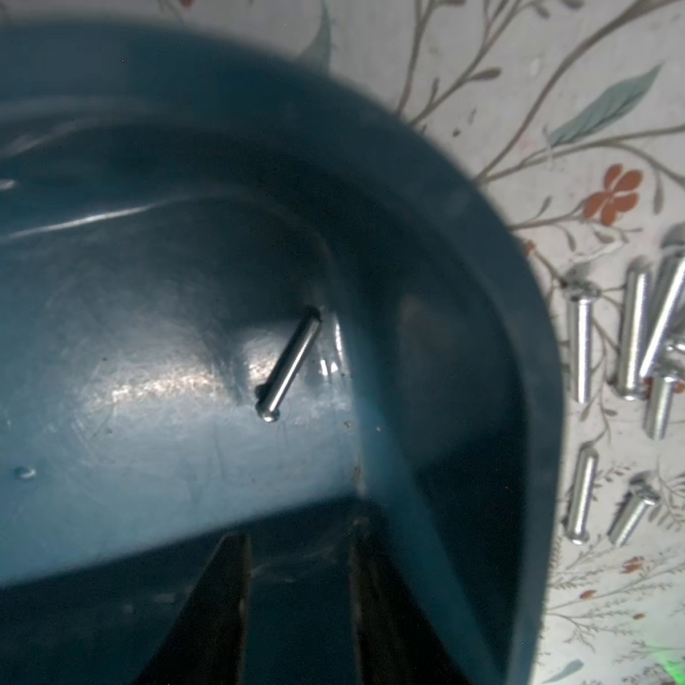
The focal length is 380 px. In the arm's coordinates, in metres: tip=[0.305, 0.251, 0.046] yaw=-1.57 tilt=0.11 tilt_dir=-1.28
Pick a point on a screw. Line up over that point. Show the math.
Screw: at (293, 358)
Going straight down, the gripper lands at: (298, 448)
Error right in the picture ~ -0.002 m
Error up in the picture ~ 0.032 m
Picture right, in the arm's axes = (cos(yaw), sin(yaw)) = (cos(-1.57), sin(-1.57)) = (0.001, -1.000)
Picture up, in the arm's axes = (-sin(yaw), cos(yaw)) = (1.000, 0.001)
Move = error right * picture right + error up * picture up = -0.002 * (0.001, -1.000) + 0.032 * (1.000, 0.001) = (0.032, 0.002) m
New position = tip + move = (0.305, 0.251) + (0.032, 0.002) = (0.337, 0.253) m
Distance to move = sqrt(0.032**2 + 0.002**2) = 0.032 m
Already lined up (within 0.02 m)? 0.032 >= 0.02, so no
